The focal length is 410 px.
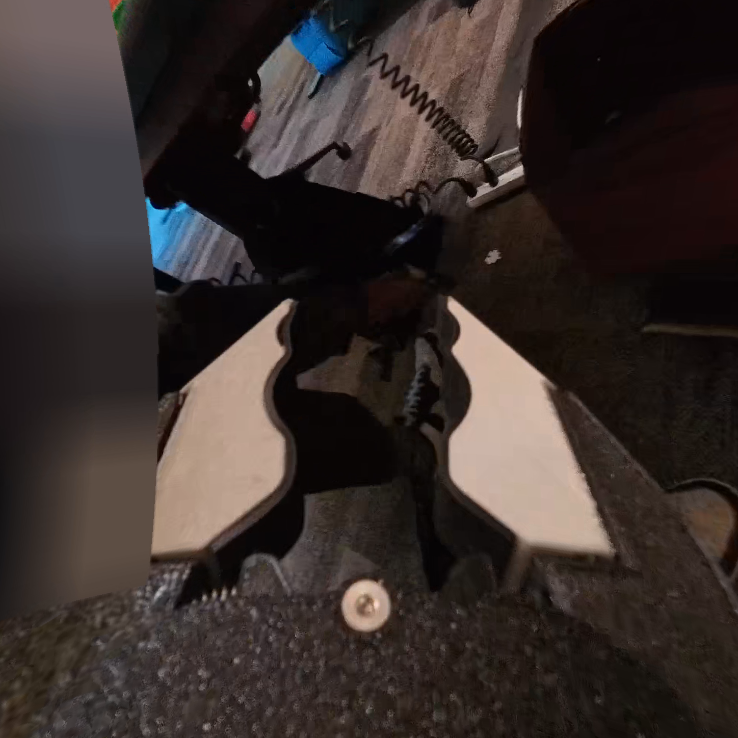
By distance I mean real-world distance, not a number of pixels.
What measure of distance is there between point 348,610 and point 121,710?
0.025 meters

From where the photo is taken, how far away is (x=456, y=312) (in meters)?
0.121

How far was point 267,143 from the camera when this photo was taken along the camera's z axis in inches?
117.64

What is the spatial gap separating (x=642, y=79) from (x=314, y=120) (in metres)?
2.106

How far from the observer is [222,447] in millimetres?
80

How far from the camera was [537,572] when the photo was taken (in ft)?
0.206

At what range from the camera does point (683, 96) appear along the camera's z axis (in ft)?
2.383

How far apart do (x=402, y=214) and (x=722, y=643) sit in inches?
41.97

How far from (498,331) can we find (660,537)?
81.5 cm

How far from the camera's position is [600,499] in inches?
2.75

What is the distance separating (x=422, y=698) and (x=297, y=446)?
0.630 metres

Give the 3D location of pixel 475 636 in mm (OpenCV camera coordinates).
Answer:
(13, 31, 51)

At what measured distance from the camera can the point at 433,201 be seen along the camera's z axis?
3.823 feet

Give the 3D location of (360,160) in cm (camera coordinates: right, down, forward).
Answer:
(-3.7, -88.2, 167.1)

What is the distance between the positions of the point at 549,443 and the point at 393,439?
2.466ft

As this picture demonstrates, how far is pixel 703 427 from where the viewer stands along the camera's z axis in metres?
0.548

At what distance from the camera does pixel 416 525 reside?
83.0cm

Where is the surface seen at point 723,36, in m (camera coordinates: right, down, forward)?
(0.568, -0.533, 0.619)
